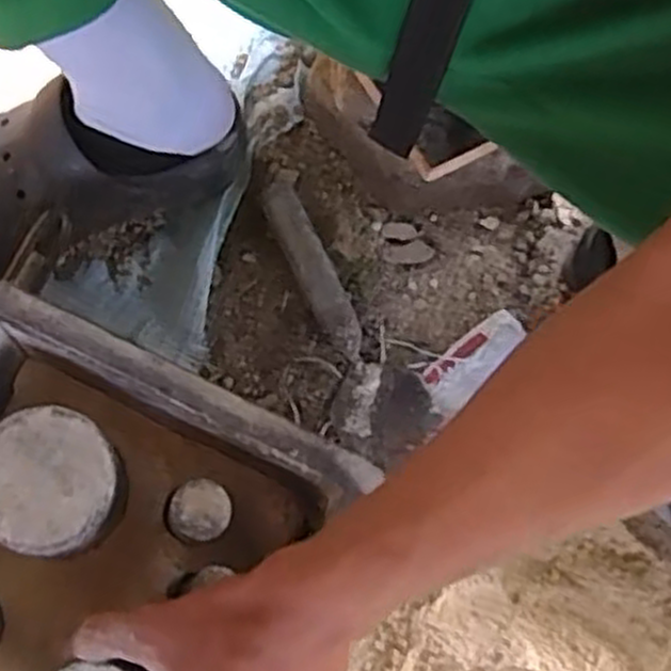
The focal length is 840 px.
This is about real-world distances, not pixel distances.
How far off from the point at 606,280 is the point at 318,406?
31.3 centimetres

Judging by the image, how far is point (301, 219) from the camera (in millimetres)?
605

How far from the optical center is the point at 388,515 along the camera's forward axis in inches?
13.35

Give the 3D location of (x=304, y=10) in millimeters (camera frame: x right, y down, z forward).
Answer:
(-15, -152, 386)

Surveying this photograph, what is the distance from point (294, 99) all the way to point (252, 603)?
0.404 meters

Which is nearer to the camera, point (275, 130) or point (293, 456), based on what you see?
point (293, 456)

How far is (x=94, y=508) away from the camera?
0.425 metres

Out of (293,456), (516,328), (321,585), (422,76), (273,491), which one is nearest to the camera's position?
(321,585)

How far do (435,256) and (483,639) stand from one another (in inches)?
10.13

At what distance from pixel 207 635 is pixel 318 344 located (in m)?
0.255

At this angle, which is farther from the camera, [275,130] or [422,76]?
[275,130]

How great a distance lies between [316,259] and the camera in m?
0.593

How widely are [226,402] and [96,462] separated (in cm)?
7.5

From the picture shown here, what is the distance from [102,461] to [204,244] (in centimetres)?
20.9

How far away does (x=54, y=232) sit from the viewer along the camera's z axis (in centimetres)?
52.6

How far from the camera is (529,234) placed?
0.624 metres

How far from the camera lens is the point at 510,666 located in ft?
1.710

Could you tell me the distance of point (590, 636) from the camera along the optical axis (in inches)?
21.08

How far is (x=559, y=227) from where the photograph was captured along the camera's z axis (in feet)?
2.027

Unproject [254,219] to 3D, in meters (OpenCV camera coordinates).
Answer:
(-0.061, -0.087, 0.619)

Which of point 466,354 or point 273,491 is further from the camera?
point 466,354

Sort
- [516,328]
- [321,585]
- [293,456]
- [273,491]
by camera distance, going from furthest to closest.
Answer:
[516,328] > [273,491] > [293,456] > [321,585]

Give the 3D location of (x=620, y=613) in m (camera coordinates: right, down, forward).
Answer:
(0.169, 0.166, 0.542)
